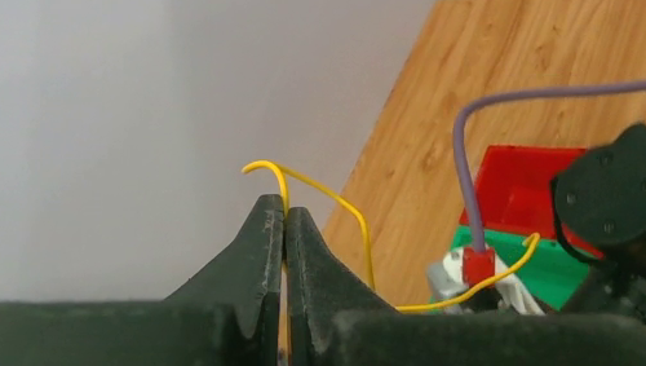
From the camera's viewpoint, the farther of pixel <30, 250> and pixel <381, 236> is pixel <381, 236>.
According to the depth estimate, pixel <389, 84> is 1.05 m from the camera.
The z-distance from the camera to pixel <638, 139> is 0.30 m.
